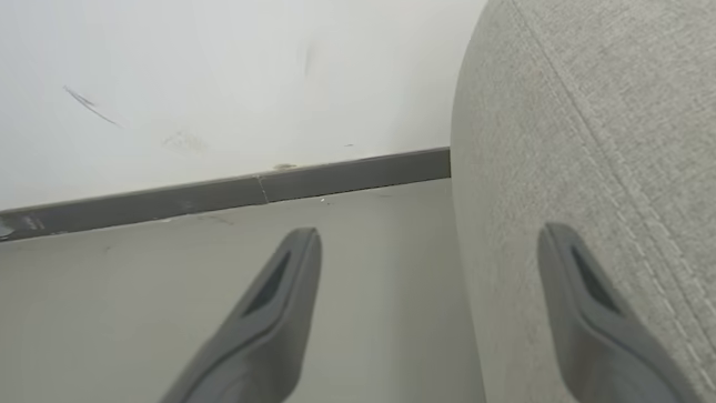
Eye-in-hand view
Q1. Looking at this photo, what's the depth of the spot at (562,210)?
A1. Measured from the camera, the spot at (562,210) is 0.187 m away.

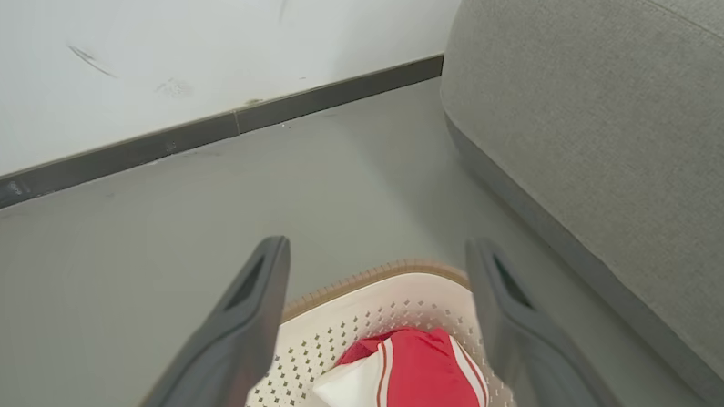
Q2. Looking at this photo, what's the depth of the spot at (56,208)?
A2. Measured from the camera, the spot at (56,208) is 0.646 m away.

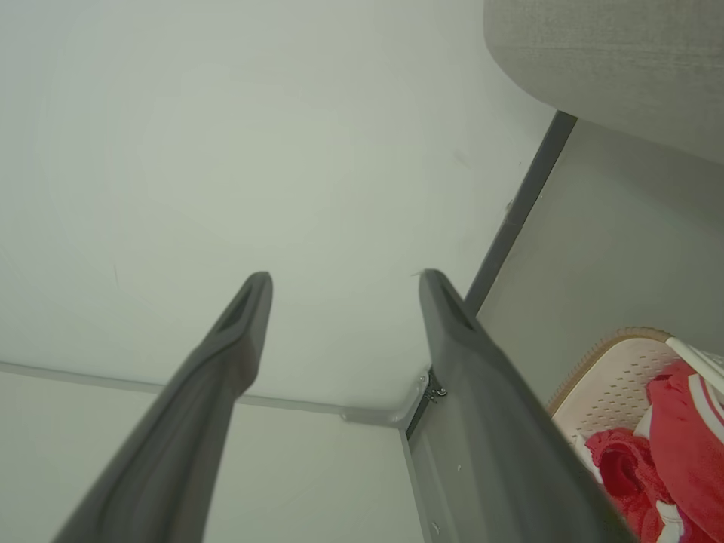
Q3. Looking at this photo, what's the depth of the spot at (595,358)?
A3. Measured from the camera, the spot at (595,358) is 0.453 m away.

